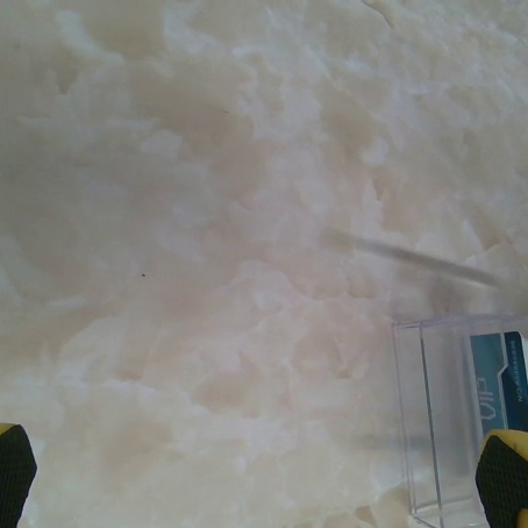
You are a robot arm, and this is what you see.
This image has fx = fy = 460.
Question: If the gripper moved left, as seen from its wrist camera, would that carry it toward the teal card near 501,383?
Answer: no

Question: Pushing the stand near 449,406 rightward: does that bring it nearer the image centre?
Answer: no

